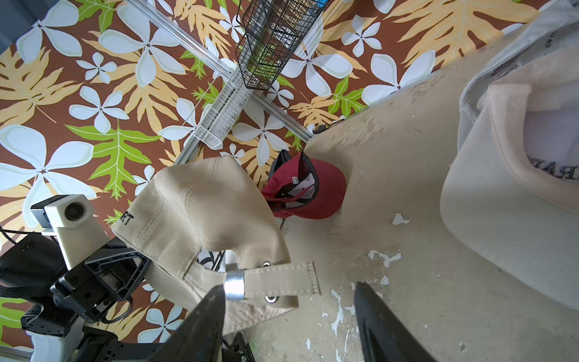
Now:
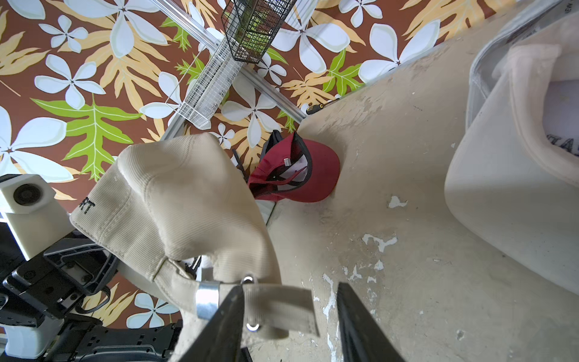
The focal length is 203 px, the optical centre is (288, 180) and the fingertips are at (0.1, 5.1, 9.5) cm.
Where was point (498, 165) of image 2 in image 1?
[487, 185]
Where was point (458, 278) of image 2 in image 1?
[460, 292]
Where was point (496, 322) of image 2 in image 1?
[496, 334]
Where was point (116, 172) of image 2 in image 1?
[152, 188]
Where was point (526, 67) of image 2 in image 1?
[503, 102]
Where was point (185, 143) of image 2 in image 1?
[210, 164]
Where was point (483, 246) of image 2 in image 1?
[481, 262]
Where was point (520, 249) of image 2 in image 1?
[513, 264]
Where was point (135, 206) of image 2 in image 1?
[167, 217]
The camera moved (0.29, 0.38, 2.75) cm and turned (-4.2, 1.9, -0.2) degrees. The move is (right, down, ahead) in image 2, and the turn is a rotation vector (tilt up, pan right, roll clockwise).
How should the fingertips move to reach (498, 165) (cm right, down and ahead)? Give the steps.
Same point in image 1: (487, 185)
Lens distortion: small
With the camera's turn undone = (487, 185) rotated by (4.2, -1.9, 0.2) degrees = (474, 171)
Parallax in x = 474 − 498 = -24 px
Pixels from centre = 474 − 288 = 186 px
Depth = (focal length × move right − pixels from centre × move ahead) ÷ parallax = (203 × 0.29 − 186 × 2.75) ÷ (-24) = (58.87 − 511.5) ÷ (-24) = -452.63 ÷ (-24) = 18.9 cm
Right of the camera = (x − centre x) × depth ÷ focal length = (498 − 288) × 18.9 ÷ 203 = 19.6 cm
Down from the camera = (y − centre y) × depth ÷ focal length = (165 − 180) × 18.9 ÷ 203 = -1.4 cm
From the fingertips = (right, down, depth) − fingertips = (19.6, -1.4, 18.9) − (0.1, 5.1, 9.5) = (19.5, -6.5, 9.4) cm
Between the fingers? no
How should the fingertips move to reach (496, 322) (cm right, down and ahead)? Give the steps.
Same point in image 1: (496, 334)
Lens distortion: small
With the camera's turn undone = (496, 334) rotated by (4.2, -1.9, 0.2) degrees = (473, 308)
Parallax in x = 473 − 496 = -23 px
Pixels from centre = 473 − 288 = 185 px
Depth = (focal length × move right − pixels from centre × move ahead) ÷ parallax = (203 × 0.29 − 185 × 2.75) ÷ (-23) = (58.87 − 508.75) ÷ (-23) = -449.88 ÷ (-23) = 19.6 cm
Right of the camera ≈ 20.2 cm
Down from the camera ≈ 12.8 cm
From the fingertips = (right, down, depth) − fingertips = (20.2, 12.8, 19.6) − (0.1, 5.1, 9.5) = (20.1, 7.7, 10.1) cm
Between the fingers? no
